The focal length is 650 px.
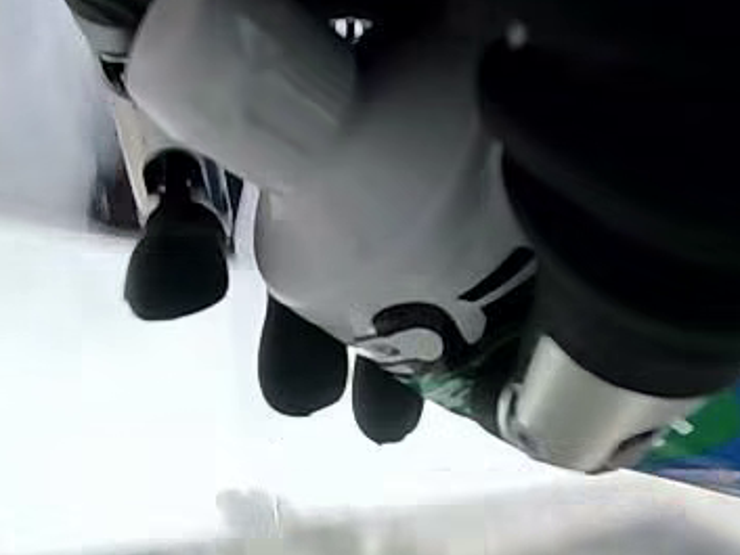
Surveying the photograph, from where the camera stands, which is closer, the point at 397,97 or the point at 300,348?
the point at 397,97

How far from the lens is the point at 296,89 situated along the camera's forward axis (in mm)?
70

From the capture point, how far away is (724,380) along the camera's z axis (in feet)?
0.252

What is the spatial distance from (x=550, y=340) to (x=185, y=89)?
0.053 meters

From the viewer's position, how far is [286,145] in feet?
0.242

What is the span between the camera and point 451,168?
79mm

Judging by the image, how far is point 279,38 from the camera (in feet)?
0.223

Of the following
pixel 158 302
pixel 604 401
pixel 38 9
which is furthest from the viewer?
pixel 38 9

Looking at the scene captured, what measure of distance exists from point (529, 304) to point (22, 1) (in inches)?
18.53

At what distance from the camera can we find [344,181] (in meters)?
0.078

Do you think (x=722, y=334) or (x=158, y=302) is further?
(x=158, y=302)

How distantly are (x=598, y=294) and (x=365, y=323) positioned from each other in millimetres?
40

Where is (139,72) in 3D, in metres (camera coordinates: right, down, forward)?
(-0.024, -0.022, 0.070)

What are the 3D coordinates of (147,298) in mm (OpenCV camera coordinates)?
(-40, 4, 116)

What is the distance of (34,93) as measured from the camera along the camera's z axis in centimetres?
46.0

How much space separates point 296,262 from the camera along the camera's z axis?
0.282 feet

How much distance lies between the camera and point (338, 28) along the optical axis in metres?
0.076

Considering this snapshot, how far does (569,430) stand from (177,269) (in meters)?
0.073

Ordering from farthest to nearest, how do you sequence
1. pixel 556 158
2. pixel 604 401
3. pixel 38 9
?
pixel 38 9
pixel 604 401
pixel 556 158

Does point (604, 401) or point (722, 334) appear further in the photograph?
point (604, 401)

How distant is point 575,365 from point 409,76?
42mm

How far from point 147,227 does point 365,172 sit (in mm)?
62

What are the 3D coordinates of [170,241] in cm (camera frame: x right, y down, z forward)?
(-3.6, -0.6, 12.0)
